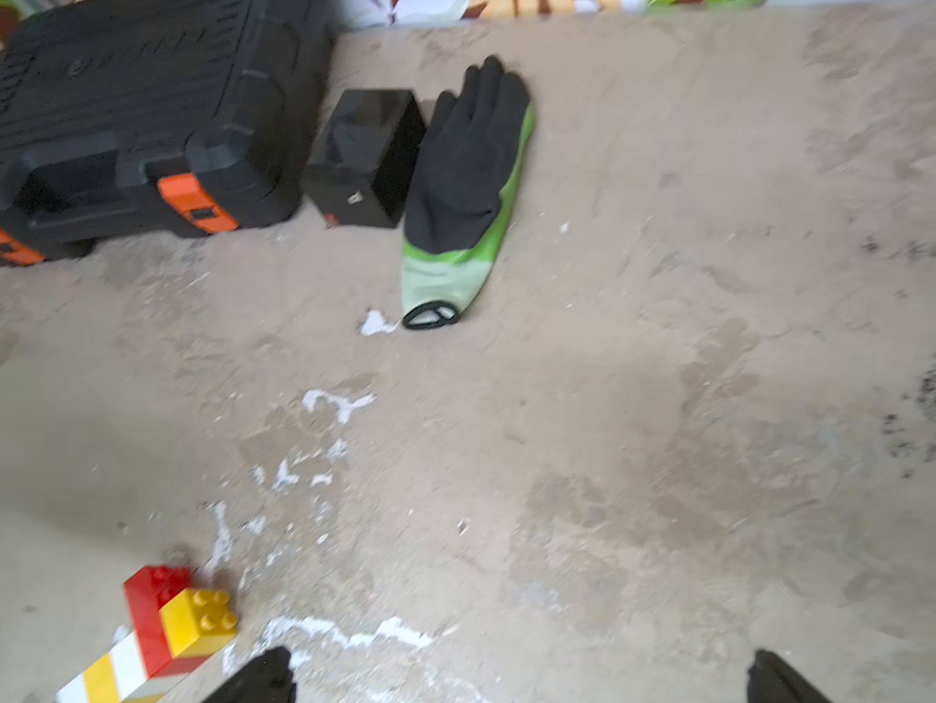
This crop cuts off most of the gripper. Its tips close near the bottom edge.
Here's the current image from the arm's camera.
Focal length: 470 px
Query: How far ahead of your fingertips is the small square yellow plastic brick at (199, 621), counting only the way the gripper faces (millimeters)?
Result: approximately 144 mm
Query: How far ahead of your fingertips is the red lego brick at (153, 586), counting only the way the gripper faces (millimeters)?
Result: approximately 161 mm
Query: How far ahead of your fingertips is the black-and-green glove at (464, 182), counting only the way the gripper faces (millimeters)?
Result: approximately 352 mm
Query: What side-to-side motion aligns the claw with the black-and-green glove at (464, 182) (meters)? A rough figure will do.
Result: left: 0.04 m
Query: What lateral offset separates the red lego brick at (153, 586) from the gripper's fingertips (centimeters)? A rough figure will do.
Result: left: 23 cm
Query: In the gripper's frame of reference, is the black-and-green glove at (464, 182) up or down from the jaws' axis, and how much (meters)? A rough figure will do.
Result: up: 0.07 m
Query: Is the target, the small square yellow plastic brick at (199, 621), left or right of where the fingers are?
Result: left
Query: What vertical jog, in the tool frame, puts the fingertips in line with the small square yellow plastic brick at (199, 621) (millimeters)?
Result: down: 152 mm
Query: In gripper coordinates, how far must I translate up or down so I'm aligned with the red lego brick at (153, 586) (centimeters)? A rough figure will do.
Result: down: 14 cm
